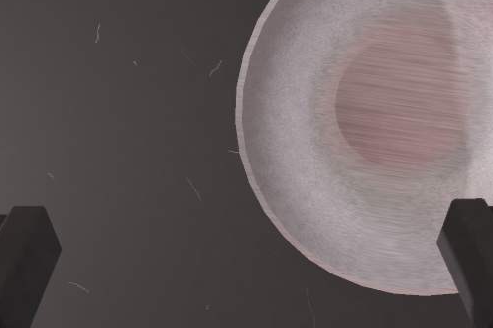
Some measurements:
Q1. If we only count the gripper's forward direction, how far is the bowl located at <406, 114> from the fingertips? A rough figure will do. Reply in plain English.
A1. 13 centimeters forward.

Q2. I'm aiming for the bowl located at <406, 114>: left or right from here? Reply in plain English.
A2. The bowl located at <406, 114>? right.

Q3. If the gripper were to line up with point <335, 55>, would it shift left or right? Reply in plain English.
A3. I'm going with right.

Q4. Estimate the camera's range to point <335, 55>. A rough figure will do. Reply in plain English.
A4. Somewhere near 24 centimeters.

